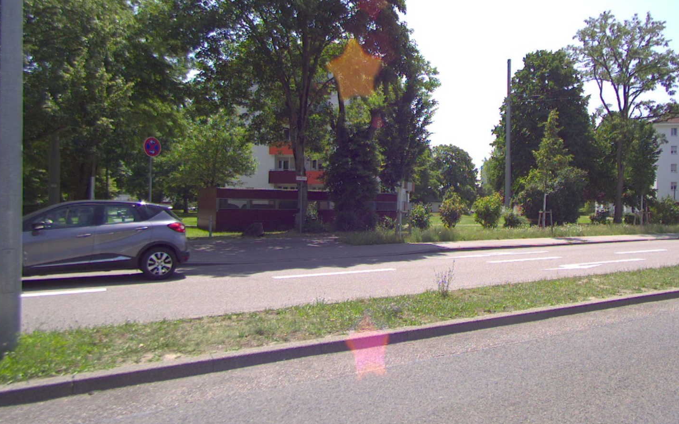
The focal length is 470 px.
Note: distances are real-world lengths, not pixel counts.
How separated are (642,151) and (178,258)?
28.3m

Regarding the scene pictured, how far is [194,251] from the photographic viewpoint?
10.2 m

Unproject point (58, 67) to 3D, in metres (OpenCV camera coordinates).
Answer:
(-9.52, -4.74, 16.75)

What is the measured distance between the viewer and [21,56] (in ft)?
52.1

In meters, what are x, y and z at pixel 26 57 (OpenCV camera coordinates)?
(-10.15, -4.88, 16.15)

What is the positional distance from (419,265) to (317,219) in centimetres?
1245

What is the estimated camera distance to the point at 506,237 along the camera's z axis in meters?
19.8

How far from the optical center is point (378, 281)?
8584mm

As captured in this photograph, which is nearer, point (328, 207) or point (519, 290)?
point (519, 290)

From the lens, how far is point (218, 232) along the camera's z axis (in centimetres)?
1021

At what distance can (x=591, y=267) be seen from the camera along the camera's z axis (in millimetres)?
10269

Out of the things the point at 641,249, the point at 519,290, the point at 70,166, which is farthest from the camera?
the point at 70,166

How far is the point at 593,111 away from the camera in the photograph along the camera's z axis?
4111 cm

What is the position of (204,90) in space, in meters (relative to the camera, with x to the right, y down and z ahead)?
(-5.81, -5.06, 20.79)

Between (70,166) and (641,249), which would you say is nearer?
(641,249)

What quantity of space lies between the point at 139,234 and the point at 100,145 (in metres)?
5.69

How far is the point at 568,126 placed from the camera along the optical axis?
109 feet

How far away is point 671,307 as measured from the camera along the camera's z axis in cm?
636

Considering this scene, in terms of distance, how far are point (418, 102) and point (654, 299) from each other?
530 inches

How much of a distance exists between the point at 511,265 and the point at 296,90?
1449 cm

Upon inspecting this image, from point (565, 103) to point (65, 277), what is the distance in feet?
129

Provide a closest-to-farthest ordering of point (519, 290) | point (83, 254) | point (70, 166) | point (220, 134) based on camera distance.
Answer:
point (519, 290) → point (83, 254) → point (220, 134) → point (70, 166)

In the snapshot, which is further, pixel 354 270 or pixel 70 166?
pixel 70 166
